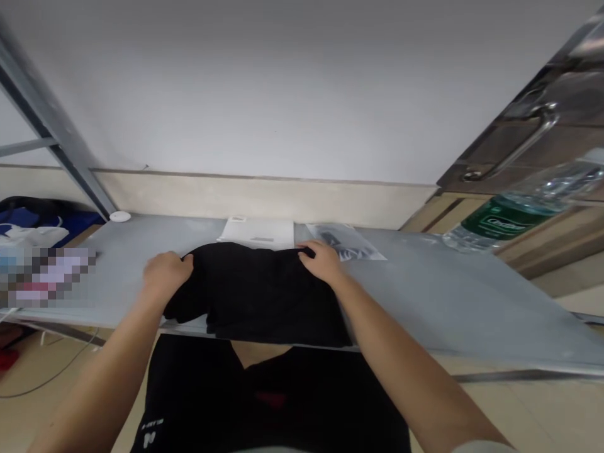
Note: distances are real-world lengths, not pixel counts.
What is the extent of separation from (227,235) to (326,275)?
0.28m

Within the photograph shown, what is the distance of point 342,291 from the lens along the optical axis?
1.317 ft

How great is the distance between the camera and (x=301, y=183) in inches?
23.41

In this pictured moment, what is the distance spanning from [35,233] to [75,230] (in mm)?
102

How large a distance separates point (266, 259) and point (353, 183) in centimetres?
38.4

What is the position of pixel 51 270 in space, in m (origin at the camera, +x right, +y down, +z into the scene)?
(-0.547, 0.130, 0.308)

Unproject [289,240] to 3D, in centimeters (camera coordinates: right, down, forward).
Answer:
(-3.8, 5.1, 54.4)

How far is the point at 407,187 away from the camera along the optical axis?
26.87 inches

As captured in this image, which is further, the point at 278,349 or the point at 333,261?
the point at 278,349

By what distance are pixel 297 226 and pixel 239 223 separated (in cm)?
18.0

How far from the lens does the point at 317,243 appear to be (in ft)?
1.53

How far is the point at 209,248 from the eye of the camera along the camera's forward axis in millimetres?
456

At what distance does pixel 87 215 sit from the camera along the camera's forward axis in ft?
1.63

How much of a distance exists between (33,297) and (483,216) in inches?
42.06

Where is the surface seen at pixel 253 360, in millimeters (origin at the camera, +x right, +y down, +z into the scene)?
(-141, 519, 563)

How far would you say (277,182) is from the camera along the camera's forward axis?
0.57 metres

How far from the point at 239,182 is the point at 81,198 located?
1.566 feet

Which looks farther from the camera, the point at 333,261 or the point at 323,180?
the point at 323,180

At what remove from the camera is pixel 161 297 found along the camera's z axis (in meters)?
0.26

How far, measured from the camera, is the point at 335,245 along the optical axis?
523mm
